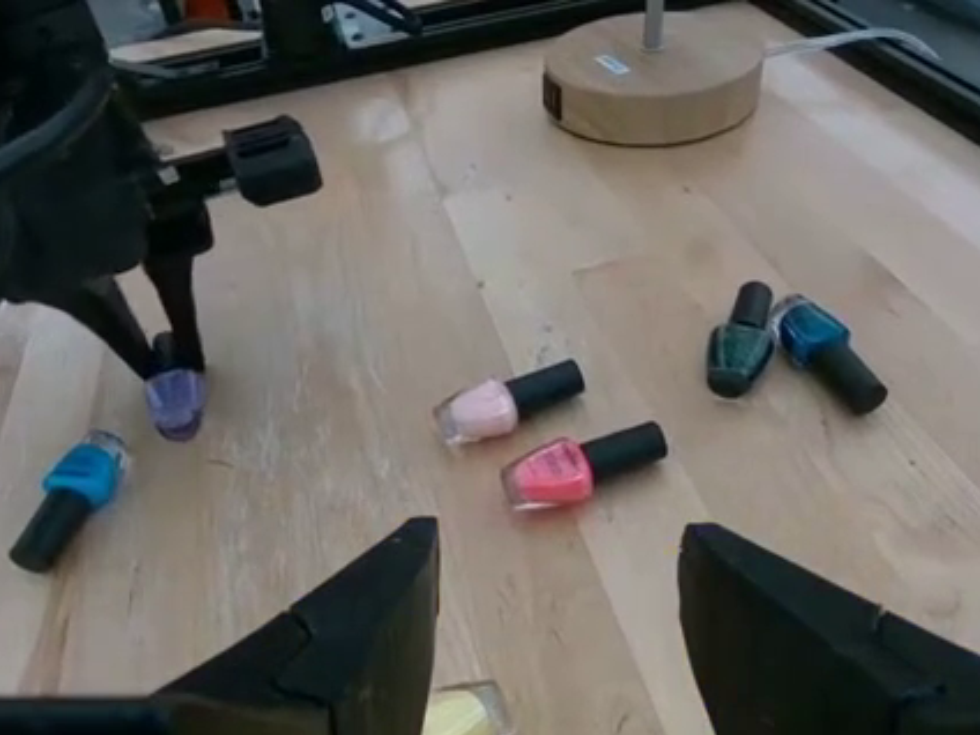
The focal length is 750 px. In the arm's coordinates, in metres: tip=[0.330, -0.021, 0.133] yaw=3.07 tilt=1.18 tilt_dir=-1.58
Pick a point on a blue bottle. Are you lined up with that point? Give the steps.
Blue bottle: pixel (810, 333)
Spot straight below the gripper: below the picture
Offset right in the picture ~ 0.109 m
Offset up in the picture ~ 0.183 m
Picture right, in the arm's axes = (cos(yaw), sin(yaw)) = (cos(3.07), sin(3.07)) = (-0.997, 0.072)
Picture up, in the arm's axes = (-sin(yaw), cos(yaw)) = (-0.072, -0.997)
Move = offset right * picture right + offset up * picture up = 0.109 * (-0.997, 0.072) + 0.183 * (-0.072, -0.997) = (-0.122, -0.175) m
New position = tip + move = (0.330, -0.021) + (-0.122, -0.175) = (0.208, -0.196) m
Distance to move = sqrt((-0.122)**2 + (-0.175)**2) = 0.213 m
Lined up (within 0.02 m)? 0.213 >= 0.02, so no
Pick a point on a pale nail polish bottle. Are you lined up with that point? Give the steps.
Pale nail polish bottle: pixel (481, 414)
Spot straight below the gripper: below the picture
Offset right in the picture ~ -0.028 m
Offset up in the picture ~ 0.150 m
Picture right, in the arm's axes = (cos(yaw), sin(yaw)) = (cos(3.07), sin(3.07)) = (-0.997, 0.072)
Picture up, in the arm's axes = (-sin(yaw), cos(yaw)) = (-0.072, -0.997)
Move = offset right * picture right + offset up * picture up = -0.028 * (-0.997, 0.072) + 0.150 * (-0.072, -0.997) = (0.017, -0.152) m
New position = tip + move = (0.330, -0.021) + (0.017, -0.152) = (0.347, -0.173) m
Distance to move = sqrt(0.017**2 + (-0.152)**2) = 0.153 m
Lined up (within 0.02 m)? 0.153 >= 0.02, so no
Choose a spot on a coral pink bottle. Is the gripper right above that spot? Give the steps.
Coral pink bottle: pixel (553, 477)
Spot straight below the gripper: below the picture
Offset right in the picture ~ -0.001 m
Offset up in the picture ~ 0.116 m
Picture right, in the arm's axes = (cos(yaw), sin(yaw)) = (cos(3.07), sin(3.07)) = (-0.997, 0.072)
Picture up, in the arm's axes = (-sin(yaw), cos(yaw)) = (-0.072, -0.997)
Move = offset right * picture right + offset up * picture up = -0.001 * (-0.997, 0.072) + 0.116 * (-0.072, -0.997) = (-0.007, -0.116) m
New position = tip + move = (0.330, -0.021) + (-0.007, -0.116) = (0.323, -0.137) m
Distance to move = sqrt((-0.007)**2 + (-0.116)**2) = 0.116 m
Lined up (within 0.02 m)? 0.116 >= 0.02, so no
